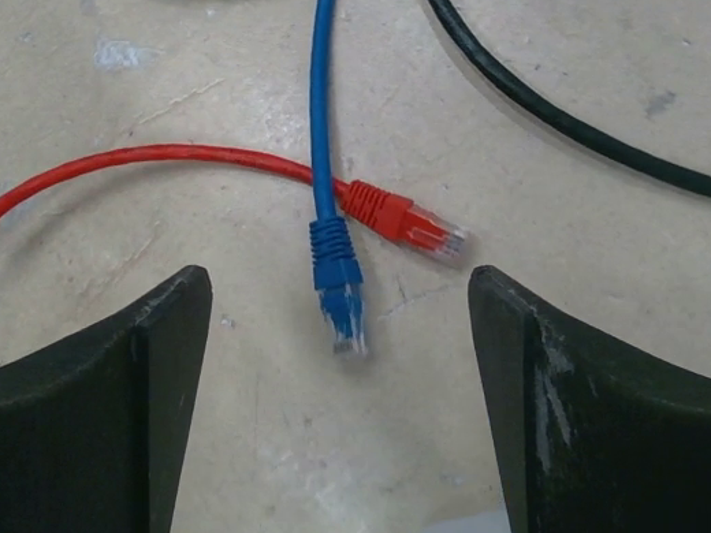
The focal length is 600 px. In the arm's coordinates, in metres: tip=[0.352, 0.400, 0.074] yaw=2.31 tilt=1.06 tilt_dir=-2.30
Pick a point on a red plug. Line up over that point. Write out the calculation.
Red plug: at (409, 226)
Going straight down, the gripper lands at: (360, 326)
Gap right in the picture ≈ 0.016 m
Gap up in the picture ≈ 0.030 m
Picture right, in the arm's axes = (cos(yaw), sin(yaw)) = (cos(2.31), sin(2.31)) = (-0.674, 0.739)
Picture up, in the arm's axes = (-sin(yaw), cos(yaw)) = (-0.739, -0.674)
Move = gap right × picture right + gap up × picture up = 0.016 × (-0.674, 0.739) + 0.030 × (-0.739, -0.674) = (-0.033, -0.008) m
Goal = tip + move = (0.352, 0.400) + (-0.033, -0.008) = (0.319, 0.392) m
Distance to move = √((-0.033)² + (-0.008)²) = 0.034 m
Lined up already (within 0.02 m)? 0.034 ≥ 0.02, so no
